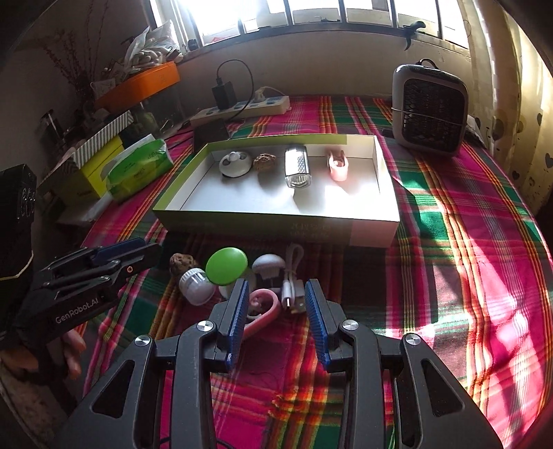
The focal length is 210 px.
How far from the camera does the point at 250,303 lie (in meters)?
0.145

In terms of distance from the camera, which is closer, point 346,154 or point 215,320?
point 215,320

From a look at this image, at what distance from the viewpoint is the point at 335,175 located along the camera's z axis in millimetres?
227

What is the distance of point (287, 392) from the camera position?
112 millimetres

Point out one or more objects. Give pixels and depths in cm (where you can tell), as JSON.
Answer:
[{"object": "box", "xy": [276, 221], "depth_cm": 17.2}, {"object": "pink hook", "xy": [273, 305], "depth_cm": 13.8}, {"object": "pink clip", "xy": [337, 165], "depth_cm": 22.9}, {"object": "white cable", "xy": [292, 276]}, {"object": "white round gadget", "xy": [235, 162], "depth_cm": 26.6}, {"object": "green disc", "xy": [226, 266], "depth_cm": 15.2}]

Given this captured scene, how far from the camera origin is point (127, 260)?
0.134 metres

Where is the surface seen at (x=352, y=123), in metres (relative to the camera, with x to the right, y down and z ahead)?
(0.143, -0.200, 0.338)

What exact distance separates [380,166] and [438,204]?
0.081 metres

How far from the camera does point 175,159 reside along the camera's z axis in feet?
1.198

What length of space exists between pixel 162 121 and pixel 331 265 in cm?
62.3

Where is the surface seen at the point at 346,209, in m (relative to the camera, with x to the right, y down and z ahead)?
(0.071, -0.023, 0.203)

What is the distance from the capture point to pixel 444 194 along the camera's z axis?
0.626 feet

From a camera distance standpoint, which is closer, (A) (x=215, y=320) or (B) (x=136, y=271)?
(A) (x=215, y=320)

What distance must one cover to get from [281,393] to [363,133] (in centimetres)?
35.5

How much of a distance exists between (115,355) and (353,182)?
1.036 ft

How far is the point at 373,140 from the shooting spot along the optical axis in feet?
0.748

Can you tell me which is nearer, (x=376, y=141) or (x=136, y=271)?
(x=136, y=271)

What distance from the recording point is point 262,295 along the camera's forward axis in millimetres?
145
